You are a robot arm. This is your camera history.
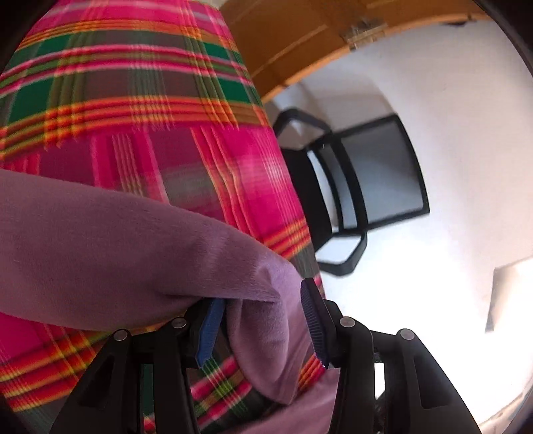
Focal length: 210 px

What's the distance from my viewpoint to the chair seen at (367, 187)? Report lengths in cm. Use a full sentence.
In this image, the depth of the chair seen at (367, 187) is roughly 76.1 cm.
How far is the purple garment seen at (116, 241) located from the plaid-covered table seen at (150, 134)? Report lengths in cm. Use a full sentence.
The distance from the purple garment seen at (116, 241) to the plaid-covered table seen at (150, 134) is 7.8 cm.
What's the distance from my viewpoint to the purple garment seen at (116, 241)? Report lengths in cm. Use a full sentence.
In camera coordinates, the purple garment seen at (116, 241) has a depth of 8.3 cm.
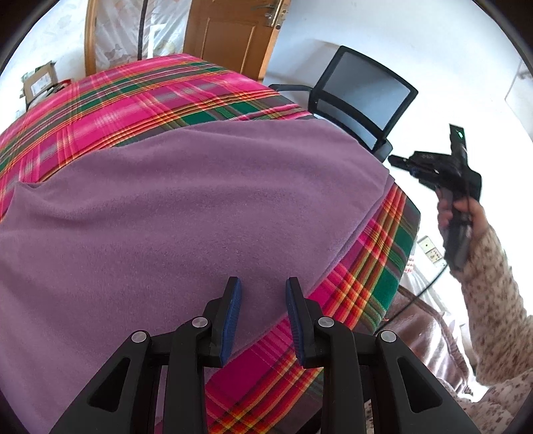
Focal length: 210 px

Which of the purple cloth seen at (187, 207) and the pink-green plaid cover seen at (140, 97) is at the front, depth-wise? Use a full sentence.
Of the purple cloth seen at (187, 207) and the pink-green plaid cover seen at (140, 97), the one in front from the camera's view is the purple cloth.
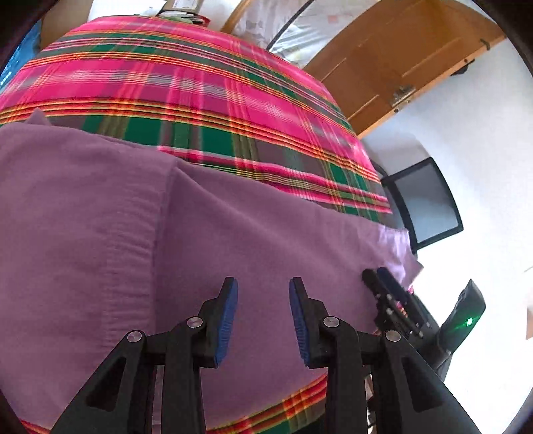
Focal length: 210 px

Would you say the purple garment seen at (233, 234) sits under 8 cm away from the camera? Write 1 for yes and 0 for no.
0
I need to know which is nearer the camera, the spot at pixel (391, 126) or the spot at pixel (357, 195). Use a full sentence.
Between the spot at pixel (391, 126) and the spot at pixel (357, 195), the one more in the foreground is the spot at pixel (357, 195).
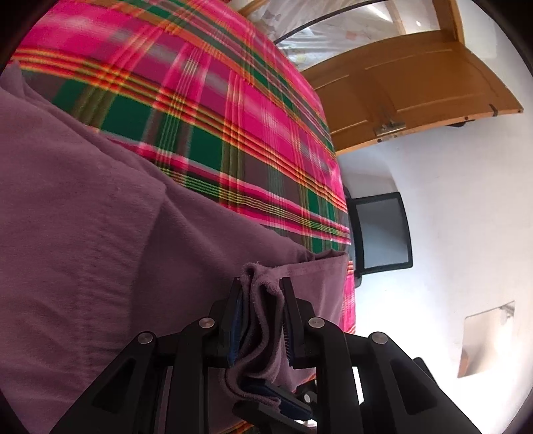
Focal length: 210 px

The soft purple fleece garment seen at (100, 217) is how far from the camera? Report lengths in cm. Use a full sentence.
The z-distance from the camera to the soft purple fleece garment seen at (100, 217) is 6.1 cm.
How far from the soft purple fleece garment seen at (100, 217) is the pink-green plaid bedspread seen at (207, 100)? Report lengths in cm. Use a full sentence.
The actual distance between the pink-green plaid bedspread seen at (207, 100) and the soft purple fleece garment seen at (100, 217) is close to 16.5 cm.
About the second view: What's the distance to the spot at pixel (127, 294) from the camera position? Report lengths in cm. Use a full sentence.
As far as I can tell, the spot at pixel (127, 294) is 10.1 cm from the camera.
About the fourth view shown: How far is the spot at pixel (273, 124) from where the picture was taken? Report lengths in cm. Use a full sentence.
The distance from the camera to the spot at pixel (273, 124) comes out to 26.6 cm.
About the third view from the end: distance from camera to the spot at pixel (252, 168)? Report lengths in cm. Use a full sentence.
From the lens, the spot at pixel (252, 168) is about 17.7 cm away.
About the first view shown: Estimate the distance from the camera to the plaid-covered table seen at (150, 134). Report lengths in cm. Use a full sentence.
The camera sees the plaid-covered table seen at (150, 134) at a depth of 11.5 cm.
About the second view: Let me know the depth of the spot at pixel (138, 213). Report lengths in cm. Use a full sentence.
The camera sees the spot at pixel (138, 213) at a depth of 12.8 cm.
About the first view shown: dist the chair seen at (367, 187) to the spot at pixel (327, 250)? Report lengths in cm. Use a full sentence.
The straight-line distance between the chair seen at (367, 187) and the spot at pixel (327, 250) is 38.7 cm.
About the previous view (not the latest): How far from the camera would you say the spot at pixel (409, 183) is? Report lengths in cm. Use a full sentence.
From the lens, the spot at pixel (409, 183) is about 88.3 cm away.
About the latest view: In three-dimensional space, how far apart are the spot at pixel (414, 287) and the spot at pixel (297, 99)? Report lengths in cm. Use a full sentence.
Between the spot at pixel (414, 287) and the spot at pixel (297, 99), the distance is 105.9 cm.
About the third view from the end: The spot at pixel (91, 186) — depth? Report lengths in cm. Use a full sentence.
The distance from the camera to the spot at pixel (91, 186) comes out to 12.3 cm.
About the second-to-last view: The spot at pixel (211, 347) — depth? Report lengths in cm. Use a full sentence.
The spot at pixel (211, 347) is at a depth of 6.5 cm.
